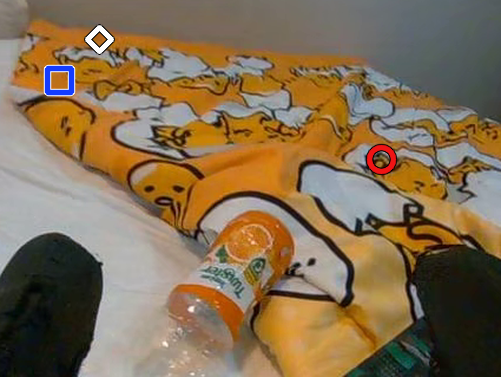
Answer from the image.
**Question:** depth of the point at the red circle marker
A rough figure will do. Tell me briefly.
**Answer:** About 705 millimeters from the camera.

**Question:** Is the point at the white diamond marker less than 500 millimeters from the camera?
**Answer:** no

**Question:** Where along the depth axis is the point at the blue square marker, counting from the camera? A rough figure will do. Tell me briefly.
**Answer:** Close to 803 millimeters.

